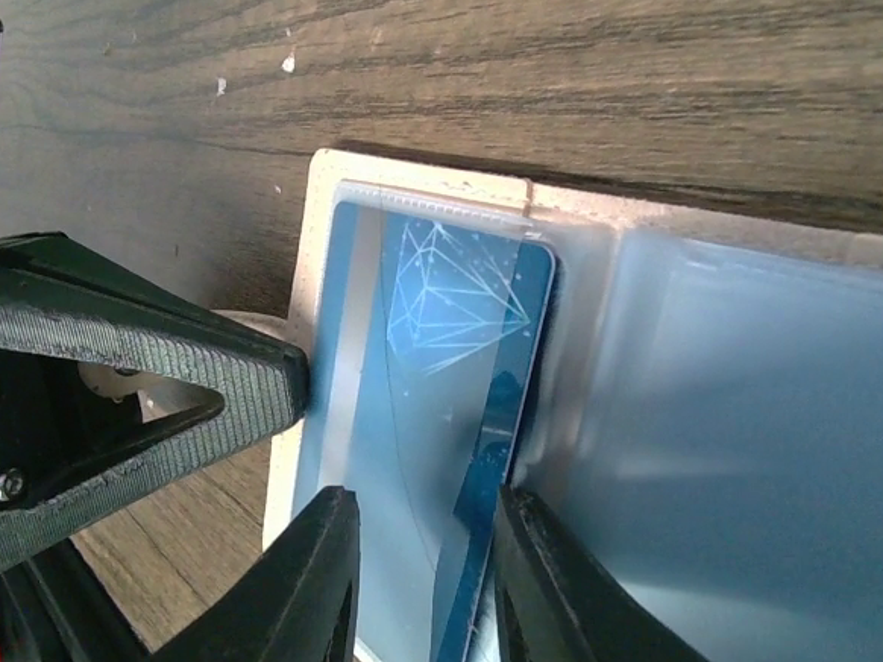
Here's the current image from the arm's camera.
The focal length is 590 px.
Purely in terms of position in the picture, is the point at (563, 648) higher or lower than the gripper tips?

lower

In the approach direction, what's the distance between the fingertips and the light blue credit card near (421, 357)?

23 mm

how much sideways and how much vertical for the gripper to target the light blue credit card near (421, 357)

1 mm left; 18 mm up

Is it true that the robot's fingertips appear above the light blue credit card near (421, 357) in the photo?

no

